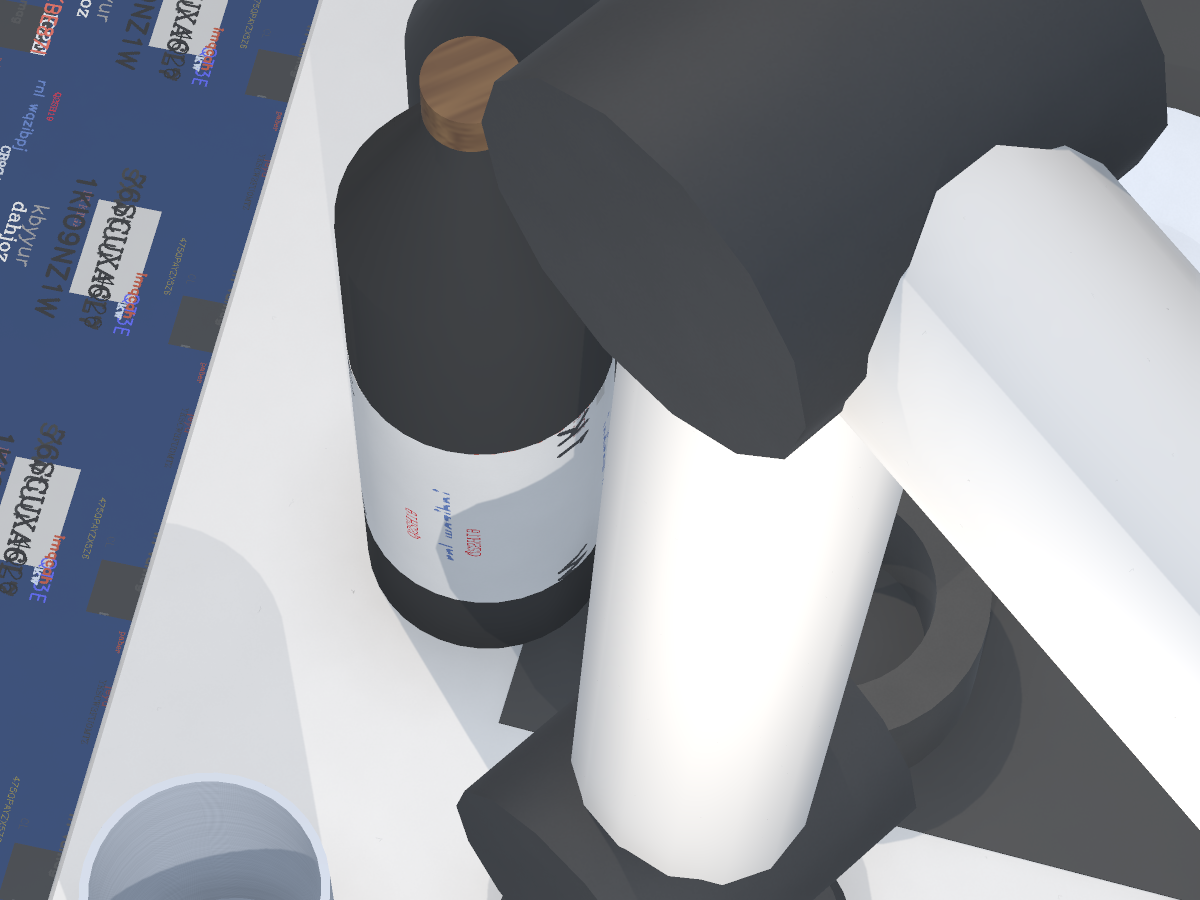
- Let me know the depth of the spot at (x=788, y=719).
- about 101.1 centimetres
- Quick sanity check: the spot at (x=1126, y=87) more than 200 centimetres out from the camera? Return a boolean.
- false
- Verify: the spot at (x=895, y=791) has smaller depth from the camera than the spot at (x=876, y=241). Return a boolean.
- false
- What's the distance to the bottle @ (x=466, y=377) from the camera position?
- about 119.4 centimetres
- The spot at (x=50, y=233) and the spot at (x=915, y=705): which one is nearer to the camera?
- the spot at (x=915, y=705)
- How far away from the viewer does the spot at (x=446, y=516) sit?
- about 128.6 centimetres
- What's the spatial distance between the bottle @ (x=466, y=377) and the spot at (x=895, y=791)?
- about 18.4 centimetres
